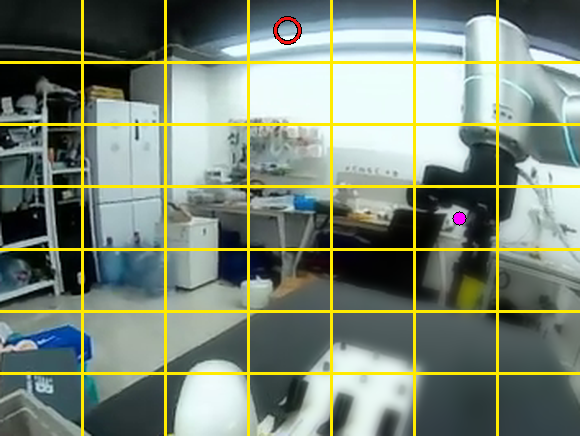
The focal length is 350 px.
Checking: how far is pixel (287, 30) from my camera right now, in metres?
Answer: about 3.18 m
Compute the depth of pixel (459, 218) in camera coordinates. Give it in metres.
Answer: about 2.85 m
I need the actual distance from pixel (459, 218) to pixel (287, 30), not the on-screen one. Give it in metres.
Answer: about 2.38 m
